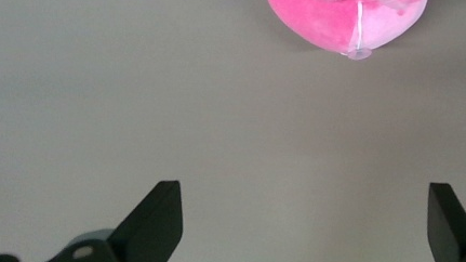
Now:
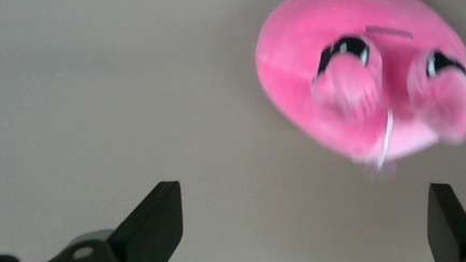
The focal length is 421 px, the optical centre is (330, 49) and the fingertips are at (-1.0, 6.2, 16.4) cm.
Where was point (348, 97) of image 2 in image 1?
out of view
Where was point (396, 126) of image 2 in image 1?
[365, 13]
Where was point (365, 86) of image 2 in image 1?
out of view
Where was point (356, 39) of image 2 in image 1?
out of view
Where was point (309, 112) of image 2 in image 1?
[304, 13]
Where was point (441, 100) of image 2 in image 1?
out of view
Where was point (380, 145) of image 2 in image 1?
[356, 30]
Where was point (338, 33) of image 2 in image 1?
out of view
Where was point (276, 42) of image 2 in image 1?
out of view
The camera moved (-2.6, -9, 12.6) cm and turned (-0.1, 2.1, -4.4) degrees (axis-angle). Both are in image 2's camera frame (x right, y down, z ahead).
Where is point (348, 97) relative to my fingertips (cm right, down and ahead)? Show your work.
Same point in image 1: out of view, so can't triangulate
Depth by eye: about 25.2 cm
Right of the camera = (x - centre x) * depth / focal length = (348 - 330) * 25.2 / 421 = 1.1 cm
Down from the camera = (y - centre y) * depth / focal length = (97 - 49) * 25.2 / 421 = 2.9 cm
Offset = (right, down, depth) - fingertips = (1.1, 2.9, 25.2) - (-1.0, 6.2, 16.4) = (2.1, -3.3, 8.8) cm
Between the fingers? no
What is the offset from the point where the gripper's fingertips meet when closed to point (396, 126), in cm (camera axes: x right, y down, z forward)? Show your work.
Same point in image 1: (365, 13)
Lens distortion: small
With the camera's turn undone = (365, 13) rotated by (0.1, -2.1, 4.4) degrees = (352, 15)
Shift in y = 15 - 126 = -111 px
Pixels from centre = 15 - 49 = -34 px
Depth = (focal length * move down - pixels from centre * move ahead) / shift = (421 * (-9) - (-34) * 12.6) / (-111) = (-3789 - (-428.4)) / (-111) = -3360.6 / (-111) = 30.3 cm
Right of the camera = (x - centre x) * depth / focal length = (396 - 330) * 30.3 / 421 = 4.8 cm
Down from the camera = (y - centre y) * depth / focal length = (126 - 49) * 30.3 / 421 = 5.5 cm
Offset = (right, down, depth) - fingertips = (4.8, 5.5, 30.3) - (-1.0, 6.2, 16.4) = (5.8, -0.7, 13.9) cm
Between the fingers? no
